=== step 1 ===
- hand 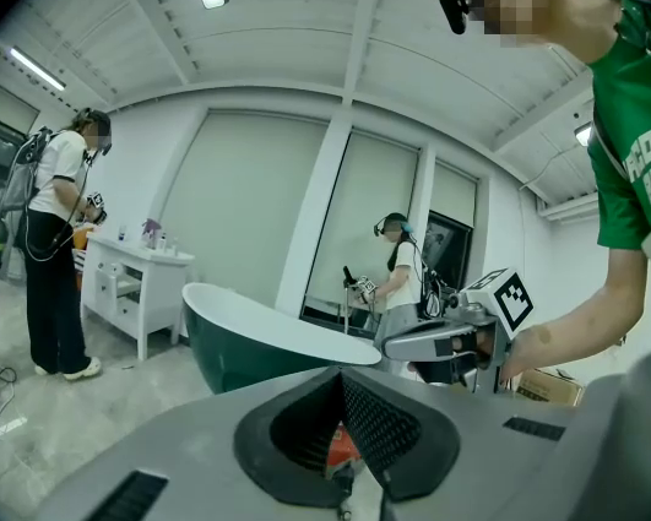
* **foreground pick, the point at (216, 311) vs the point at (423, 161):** The point at (216, 311)
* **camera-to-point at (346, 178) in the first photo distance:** 5.9 feet
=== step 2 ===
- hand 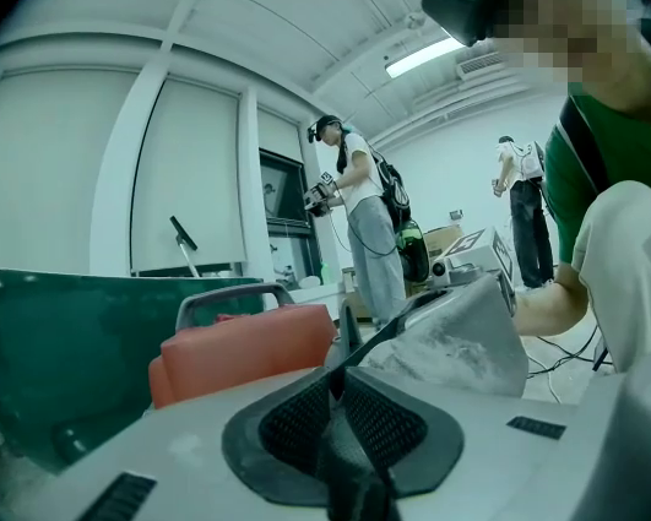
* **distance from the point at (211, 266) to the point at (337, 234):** 4.1 feet
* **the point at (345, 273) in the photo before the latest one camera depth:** 5.4 feet
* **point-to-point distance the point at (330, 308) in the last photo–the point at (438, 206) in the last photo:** 7.2 feet
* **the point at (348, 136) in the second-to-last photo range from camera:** 6.1 feet
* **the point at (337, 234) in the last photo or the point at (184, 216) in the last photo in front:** The point at (184, 216) in the last photo
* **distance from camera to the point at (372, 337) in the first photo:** 5.6 feet
